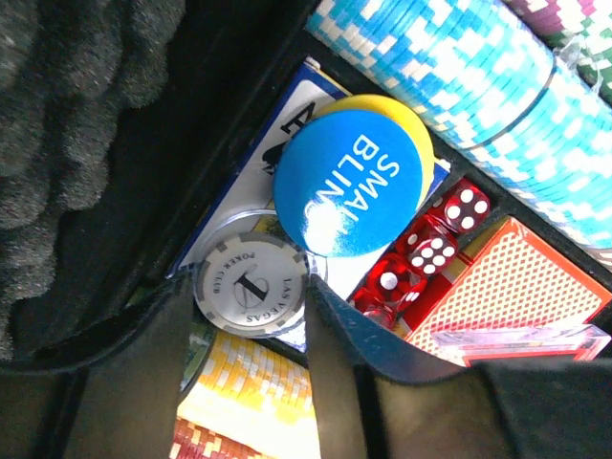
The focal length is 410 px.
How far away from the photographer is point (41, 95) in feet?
0.23

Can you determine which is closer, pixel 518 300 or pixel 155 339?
pixel 155 339

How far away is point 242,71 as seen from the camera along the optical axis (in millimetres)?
121

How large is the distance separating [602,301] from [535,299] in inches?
1.22

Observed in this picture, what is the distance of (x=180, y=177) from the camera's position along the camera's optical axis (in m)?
0.13

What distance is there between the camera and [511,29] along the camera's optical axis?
0.404ft

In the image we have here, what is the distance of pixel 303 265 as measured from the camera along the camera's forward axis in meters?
0.14

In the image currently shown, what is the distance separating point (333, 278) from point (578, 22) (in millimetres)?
111

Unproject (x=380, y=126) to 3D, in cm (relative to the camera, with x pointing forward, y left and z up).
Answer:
(13.2, -2.3, 3.2)

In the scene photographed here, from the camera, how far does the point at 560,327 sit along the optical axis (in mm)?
183

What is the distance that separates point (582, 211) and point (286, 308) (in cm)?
10.7

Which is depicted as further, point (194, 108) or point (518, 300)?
point (518, 300)

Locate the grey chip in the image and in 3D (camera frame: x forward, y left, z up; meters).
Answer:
(251, 283), at (0.142, 0.019, -0.019)

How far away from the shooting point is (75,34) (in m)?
0.07

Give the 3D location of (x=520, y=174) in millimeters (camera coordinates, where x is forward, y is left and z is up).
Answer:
(144, -71, 18)

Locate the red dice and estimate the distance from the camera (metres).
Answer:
(465, 205), 0.159 metres

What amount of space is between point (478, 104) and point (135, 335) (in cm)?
11.5

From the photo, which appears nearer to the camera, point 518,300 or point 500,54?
point 500,54

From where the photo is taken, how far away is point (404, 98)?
0.442ft

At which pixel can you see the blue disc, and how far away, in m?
[349,183], 0.136 m
